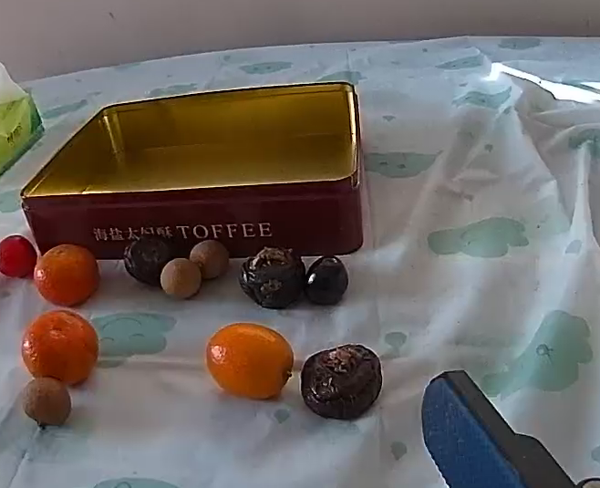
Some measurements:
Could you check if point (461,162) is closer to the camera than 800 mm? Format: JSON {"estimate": true}
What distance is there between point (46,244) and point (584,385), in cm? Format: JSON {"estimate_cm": 35}
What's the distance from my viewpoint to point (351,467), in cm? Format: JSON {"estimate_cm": 22}
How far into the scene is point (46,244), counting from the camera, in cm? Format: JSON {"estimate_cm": 37}
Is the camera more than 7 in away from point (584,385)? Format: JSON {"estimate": true}
